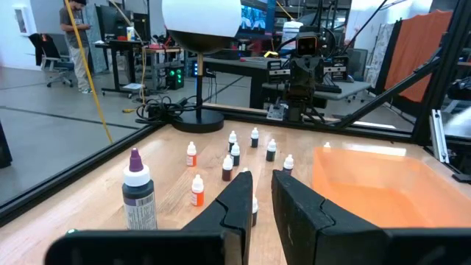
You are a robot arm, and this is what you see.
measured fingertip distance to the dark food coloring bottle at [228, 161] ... 31.7 centimetres
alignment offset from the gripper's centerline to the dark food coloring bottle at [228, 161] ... left 2.7 centimetres, then down 13.3 centimetres
